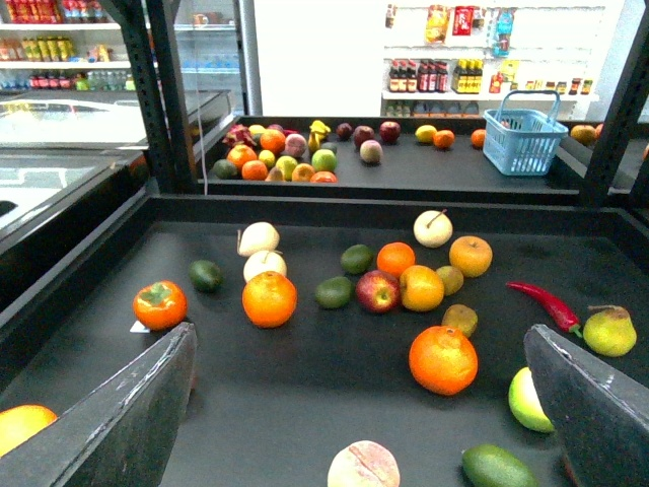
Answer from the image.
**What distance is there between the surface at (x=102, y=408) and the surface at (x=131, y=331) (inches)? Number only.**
29.3

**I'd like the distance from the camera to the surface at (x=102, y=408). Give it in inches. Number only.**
2.8

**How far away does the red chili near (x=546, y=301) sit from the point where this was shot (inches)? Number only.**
30.5

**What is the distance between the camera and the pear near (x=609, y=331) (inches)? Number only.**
25.9

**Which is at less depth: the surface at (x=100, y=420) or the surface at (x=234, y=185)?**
surface at (x=100, y=420)

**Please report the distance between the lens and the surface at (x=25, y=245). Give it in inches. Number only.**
30.6

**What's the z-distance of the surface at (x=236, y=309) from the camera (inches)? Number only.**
30.9

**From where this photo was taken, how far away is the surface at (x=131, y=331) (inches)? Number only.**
28.9

